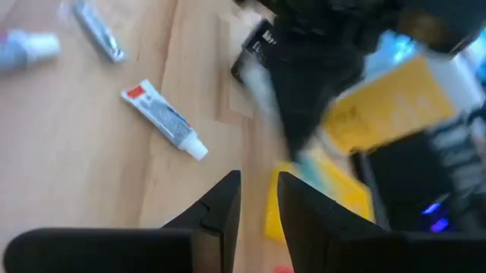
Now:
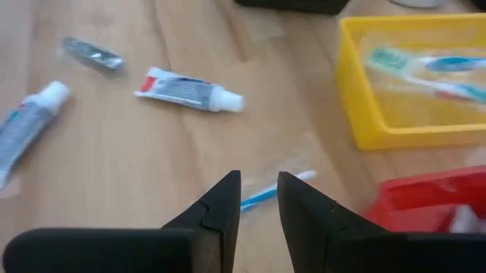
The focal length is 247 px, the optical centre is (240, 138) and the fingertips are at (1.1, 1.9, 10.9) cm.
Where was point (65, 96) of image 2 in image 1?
[51, 52]
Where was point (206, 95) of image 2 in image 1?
[181, 133]
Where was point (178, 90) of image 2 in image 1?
[161, 115]
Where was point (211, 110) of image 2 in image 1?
[179, 147]
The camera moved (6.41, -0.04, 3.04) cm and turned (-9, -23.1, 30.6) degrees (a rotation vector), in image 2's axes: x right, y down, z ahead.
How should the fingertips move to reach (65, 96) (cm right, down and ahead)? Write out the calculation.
Match in image 1: (51, 52)
Lens distortion: small
Without the rotation = (51, 52) rotated by (9, 23.1, -30.6) degrees = (148, 99)
Shift in x = 148 - 65 = 83 px
Pixels from centre = 148 - 240 = -92 px
Depth = (focal length * move right - pixels from centre * move ahead) / shift = (247 * 6.41 - (-92) * 3.04) / 83 = (1583.27 - (-279.68)) / 83 = 1862.95 / 83 = 22.4 cm
Right of the camera: about -16.1 cm
Down from the camera: about -3.8 cm
From the fingertips = (right, down, depth) - fingertips = (-16.1, -3.8, 22.4) - (1.1, 1.9, 10.9) = (-17.2, -5.7, 11.5) cm
Would closing now pinch that exact spot? no
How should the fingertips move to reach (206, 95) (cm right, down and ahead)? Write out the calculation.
Match in image 1: (181, 133)
Lens distortion: small
Without the rotation = (181, 133) rotated by (9, 23.1, -30.6) degrees = (273, 100)
Shift in x = 273 - 206 = 67 px
Pixels from centre = 273 - 240 = 33 px
Depth = (focal length * move right - pixels from centre * move ahead) / shift = (247 * 6.41 - 33 * 3.04) / 67 = (1583.27 - 100.32) / 67 = 1482.95 / 67 = 22.1 cm
Right of the camera = (x - centre x) * depth / focal length = (206 - 240) * 22.1 / 247 = -3.0 cm
Down from the camera = (y - centre y) * depth / focal length = (95 - 138) * 22.1 / 247 = -3.8 cm
From the fingertips = (right, down, depth) - fingertips = (-3.0, -3.8, 22.1) - (1.1, 1.9, 10.9) = (-4.1, -5.7, 11.2) cm
Would closing now pinch that exact spot? no
